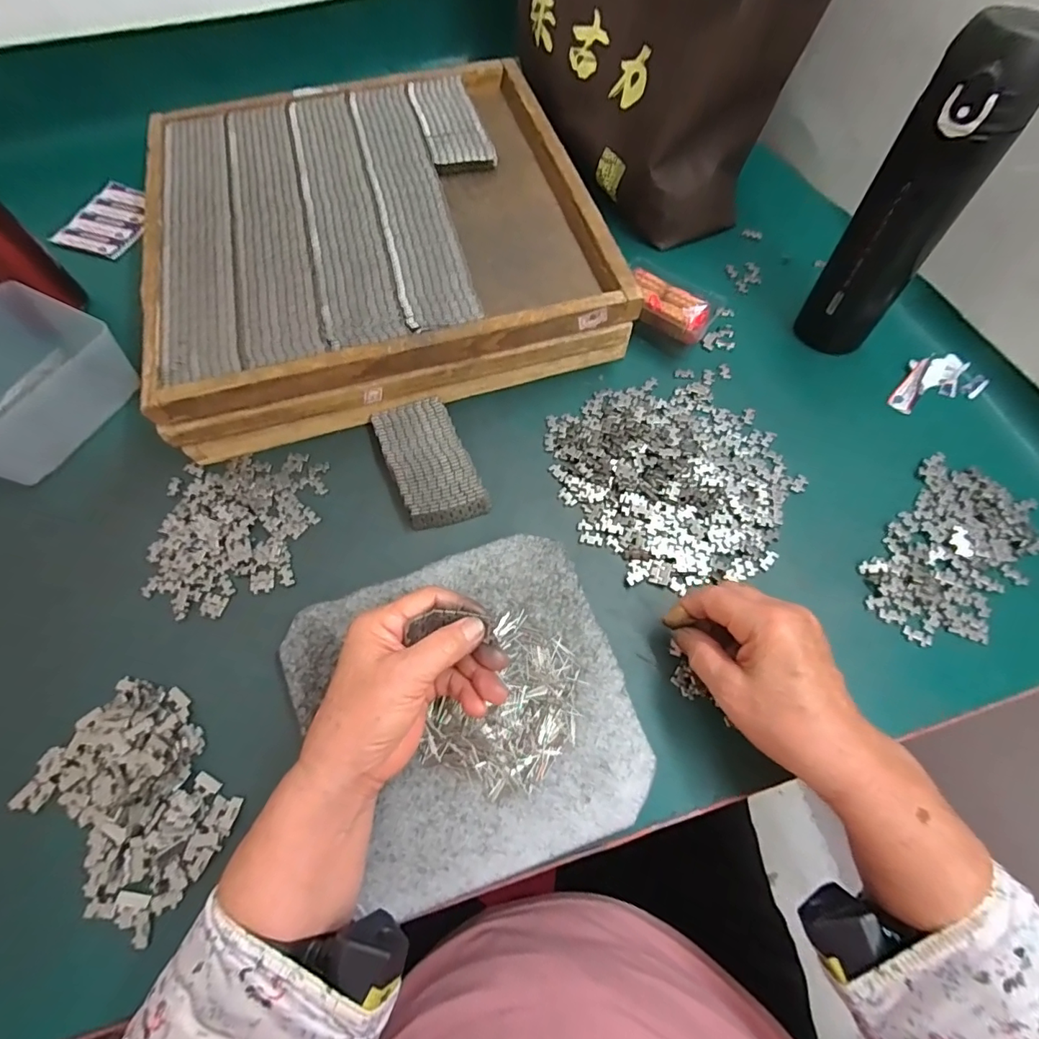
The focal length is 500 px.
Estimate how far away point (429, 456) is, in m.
0.417
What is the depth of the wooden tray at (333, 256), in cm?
50.0
